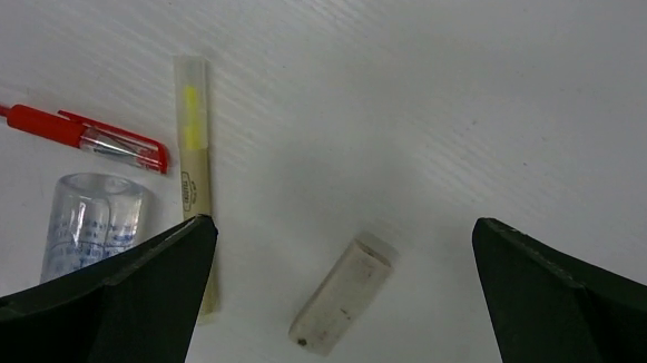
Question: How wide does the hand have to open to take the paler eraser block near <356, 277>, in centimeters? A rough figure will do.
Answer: Approx. 2 cm

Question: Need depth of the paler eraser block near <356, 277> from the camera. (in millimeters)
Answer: Approx. 194 mm

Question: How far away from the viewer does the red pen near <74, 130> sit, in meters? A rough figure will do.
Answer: Approx. 0.18 m

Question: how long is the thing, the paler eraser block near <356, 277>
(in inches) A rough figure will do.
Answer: Approx. 2 in

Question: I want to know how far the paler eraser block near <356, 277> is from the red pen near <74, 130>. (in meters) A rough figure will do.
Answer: Approx. 0.13 m

